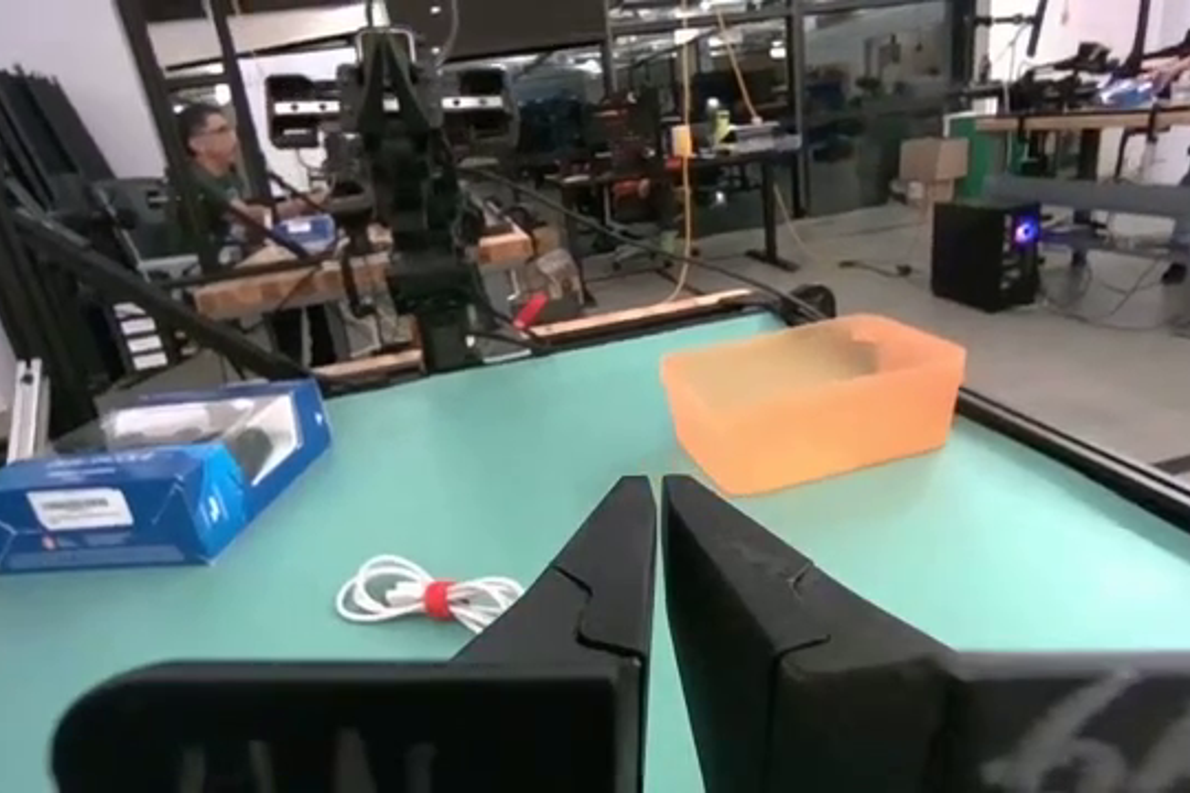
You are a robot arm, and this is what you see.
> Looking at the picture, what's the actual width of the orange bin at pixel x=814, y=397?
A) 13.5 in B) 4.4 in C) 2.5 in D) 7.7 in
D
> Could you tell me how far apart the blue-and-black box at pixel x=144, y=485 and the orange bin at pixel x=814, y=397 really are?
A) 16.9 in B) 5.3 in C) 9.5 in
A
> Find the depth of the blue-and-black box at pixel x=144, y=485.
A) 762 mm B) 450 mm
B
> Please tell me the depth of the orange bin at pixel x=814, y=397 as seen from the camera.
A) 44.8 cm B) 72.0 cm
A
